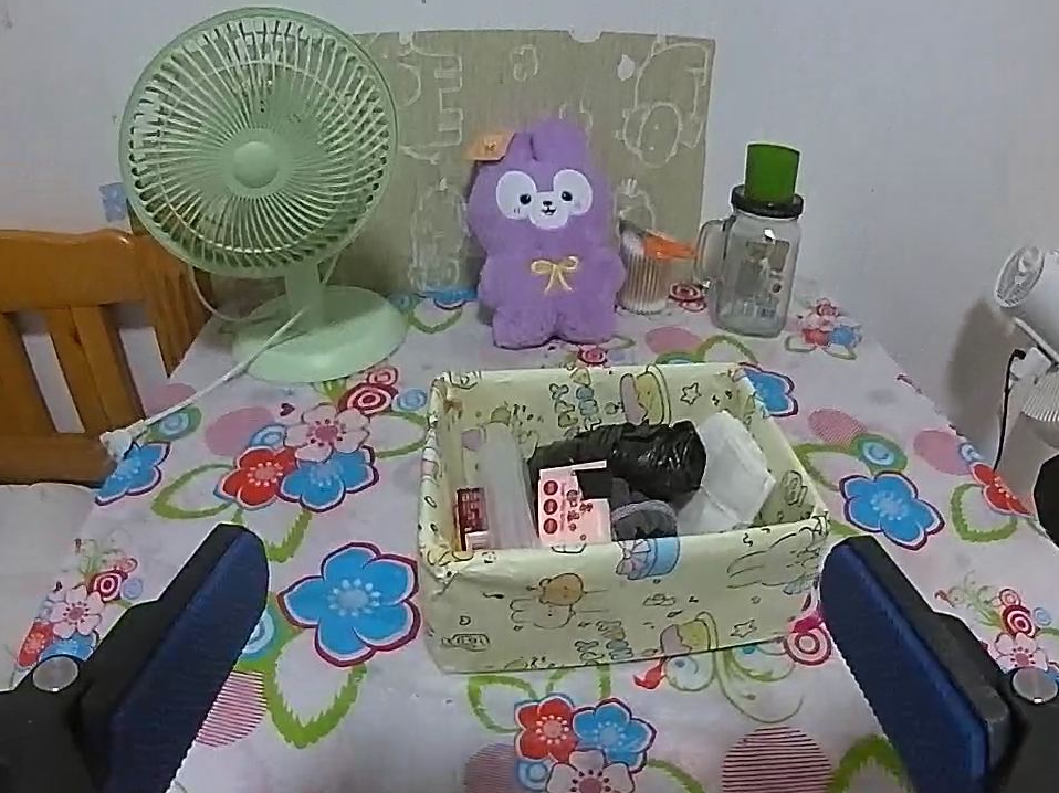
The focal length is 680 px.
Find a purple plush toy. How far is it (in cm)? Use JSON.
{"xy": [542, 250], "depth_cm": 61.7}
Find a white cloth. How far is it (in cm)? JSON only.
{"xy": [732, 476], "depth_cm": 35.7}
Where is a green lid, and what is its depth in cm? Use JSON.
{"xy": [772, 173], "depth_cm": 59.7}
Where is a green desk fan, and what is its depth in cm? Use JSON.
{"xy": [265, 184], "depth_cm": 45.2}
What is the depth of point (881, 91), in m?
0.695
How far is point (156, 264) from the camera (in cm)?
65.0
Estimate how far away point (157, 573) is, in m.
0.370
